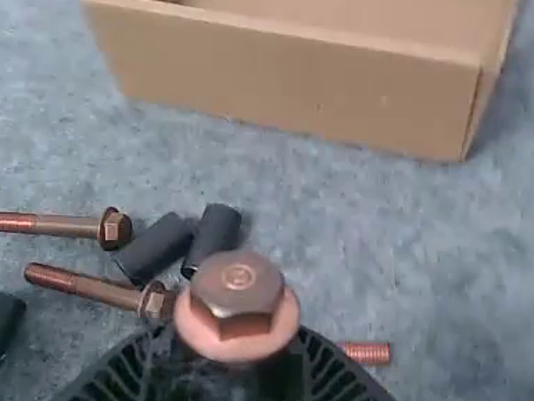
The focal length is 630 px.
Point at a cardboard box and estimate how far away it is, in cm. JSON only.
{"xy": [300, 77], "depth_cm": 27.7}
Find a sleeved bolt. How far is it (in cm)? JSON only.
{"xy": [236, 300], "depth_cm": 11.1}
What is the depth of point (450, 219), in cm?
28.2
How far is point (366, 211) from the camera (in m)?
0.29
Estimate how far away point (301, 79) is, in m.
0.28
